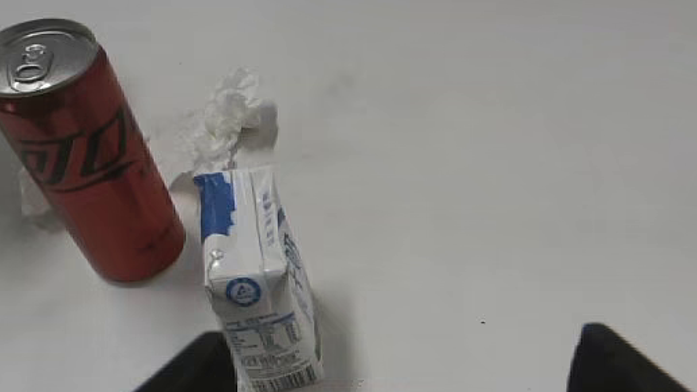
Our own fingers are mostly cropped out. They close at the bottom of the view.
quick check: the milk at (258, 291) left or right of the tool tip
Left!

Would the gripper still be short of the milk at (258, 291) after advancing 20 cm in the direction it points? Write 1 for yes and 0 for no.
0

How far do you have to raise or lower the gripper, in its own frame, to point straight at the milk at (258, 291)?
Down by 5.2 cm

